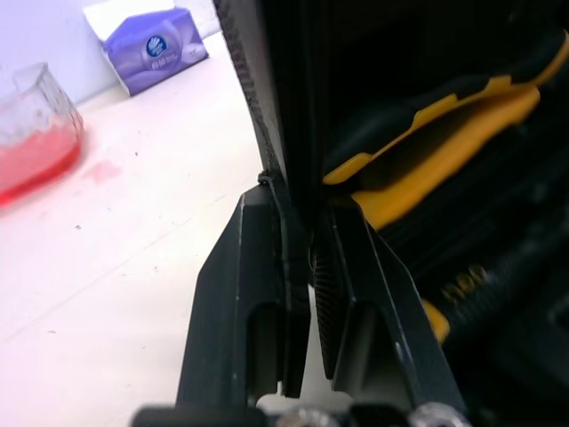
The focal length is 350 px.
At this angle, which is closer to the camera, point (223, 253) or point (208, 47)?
point (223, 253)

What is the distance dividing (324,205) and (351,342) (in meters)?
0.029

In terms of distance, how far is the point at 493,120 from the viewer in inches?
4.35

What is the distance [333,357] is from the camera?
0.212 feet

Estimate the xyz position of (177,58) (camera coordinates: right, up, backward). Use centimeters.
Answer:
(-15.3, 22.0, -49.7)

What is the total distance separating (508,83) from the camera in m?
0.099

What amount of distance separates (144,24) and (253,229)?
50.8cm

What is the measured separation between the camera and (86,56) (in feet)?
1.706

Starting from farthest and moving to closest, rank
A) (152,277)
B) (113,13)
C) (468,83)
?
(113,13)
(152,277)
(468,83)

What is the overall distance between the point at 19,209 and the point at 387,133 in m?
0.384

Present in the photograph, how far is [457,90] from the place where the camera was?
0.292 ft

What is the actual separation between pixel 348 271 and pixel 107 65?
0.602 metres

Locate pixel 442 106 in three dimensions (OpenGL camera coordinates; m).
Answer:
(0.040, 0.027, -0.089)

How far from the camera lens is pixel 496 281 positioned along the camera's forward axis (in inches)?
4.11

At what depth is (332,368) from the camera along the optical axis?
66 mm

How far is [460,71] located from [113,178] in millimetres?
318

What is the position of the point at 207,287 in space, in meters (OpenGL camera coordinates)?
(-0.014, -0.013, -0.061)

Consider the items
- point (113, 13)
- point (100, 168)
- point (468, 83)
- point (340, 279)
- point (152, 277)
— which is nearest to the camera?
point (340, 279)

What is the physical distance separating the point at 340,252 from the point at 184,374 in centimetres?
3.3

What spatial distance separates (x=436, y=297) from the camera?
4.17 inches

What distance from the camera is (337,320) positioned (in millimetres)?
61

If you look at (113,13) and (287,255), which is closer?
(287,255)

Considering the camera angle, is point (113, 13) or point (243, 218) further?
point (113, 13)
